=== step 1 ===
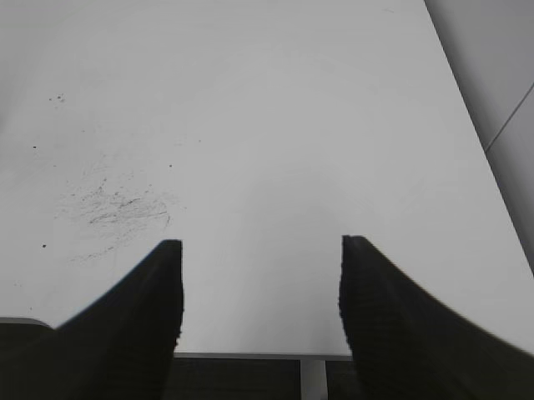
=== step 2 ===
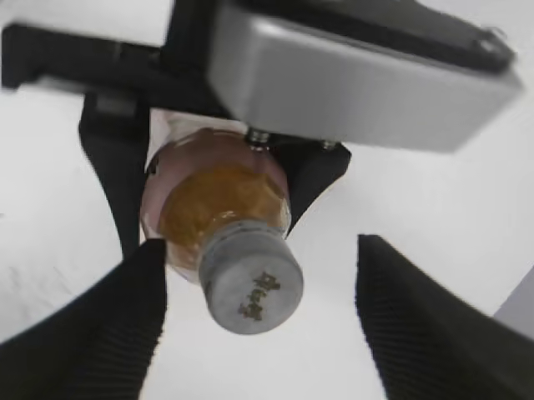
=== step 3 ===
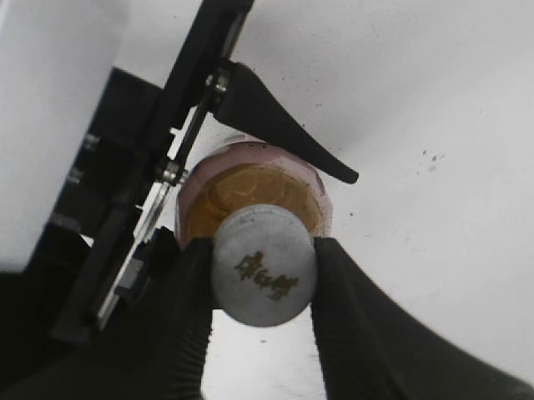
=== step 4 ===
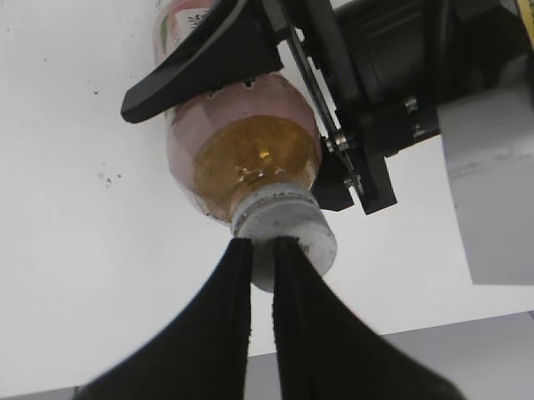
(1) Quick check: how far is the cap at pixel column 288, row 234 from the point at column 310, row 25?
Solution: 7.6 cm
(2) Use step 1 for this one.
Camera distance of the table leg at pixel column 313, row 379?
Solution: 91.0 cm
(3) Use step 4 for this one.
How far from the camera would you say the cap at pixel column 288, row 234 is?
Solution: 11.5 cm
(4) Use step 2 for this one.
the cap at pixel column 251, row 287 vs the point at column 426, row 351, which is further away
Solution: The cap at pixel column 251, row 287
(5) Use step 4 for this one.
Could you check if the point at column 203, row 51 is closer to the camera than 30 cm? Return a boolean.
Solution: True
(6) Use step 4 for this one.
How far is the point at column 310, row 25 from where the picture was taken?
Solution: 14.4 cm
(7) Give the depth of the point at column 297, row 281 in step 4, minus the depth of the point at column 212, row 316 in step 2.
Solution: -2.8 cm
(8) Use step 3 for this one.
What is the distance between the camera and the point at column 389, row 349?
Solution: 6.7 cm
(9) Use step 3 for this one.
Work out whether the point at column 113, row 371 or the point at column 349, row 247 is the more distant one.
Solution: The point at column 349, row 247
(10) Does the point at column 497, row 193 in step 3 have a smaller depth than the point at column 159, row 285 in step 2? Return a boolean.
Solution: False
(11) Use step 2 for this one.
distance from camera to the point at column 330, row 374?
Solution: 43.3 cm
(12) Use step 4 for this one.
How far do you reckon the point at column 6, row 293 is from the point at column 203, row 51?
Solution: 35.0 cm
